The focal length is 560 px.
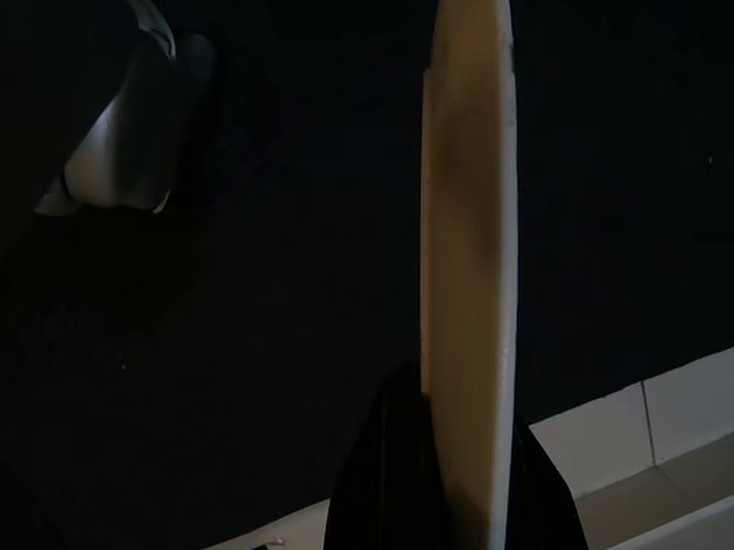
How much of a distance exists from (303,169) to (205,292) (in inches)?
6.54

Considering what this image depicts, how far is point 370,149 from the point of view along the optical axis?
22.55 inches

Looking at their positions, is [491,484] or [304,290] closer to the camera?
[491,484]

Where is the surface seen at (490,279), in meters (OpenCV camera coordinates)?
(0.014, 0.001, 0.064)

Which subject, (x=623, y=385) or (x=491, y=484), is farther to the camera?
(x=623, y=385)

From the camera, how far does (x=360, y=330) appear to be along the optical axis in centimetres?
62.8

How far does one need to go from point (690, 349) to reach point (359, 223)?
0.472 m

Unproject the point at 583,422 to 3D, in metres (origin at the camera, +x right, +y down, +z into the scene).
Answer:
(0.285, 0.195, 0.719)

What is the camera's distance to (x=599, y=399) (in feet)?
2.336

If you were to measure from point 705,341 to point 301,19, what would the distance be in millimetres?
631

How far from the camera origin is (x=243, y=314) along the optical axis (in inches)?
23.85

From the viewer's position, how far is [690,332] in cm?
69.9

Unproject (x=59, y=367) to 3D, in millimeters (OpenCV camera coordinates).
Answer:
(-328, 99, 601)

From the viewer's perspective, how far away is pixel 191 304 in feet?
1.956

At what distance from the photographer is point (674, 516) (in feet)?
2.303

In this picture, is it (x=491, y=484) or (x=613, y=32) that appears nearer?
(x=491, y=484)

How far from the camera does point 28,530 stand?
660 millimetres

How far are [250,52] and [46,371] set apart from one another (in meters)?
0.398

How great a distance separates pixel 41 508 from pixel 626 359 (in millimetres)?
728

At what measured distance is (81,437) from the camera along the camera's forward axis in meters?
0.629
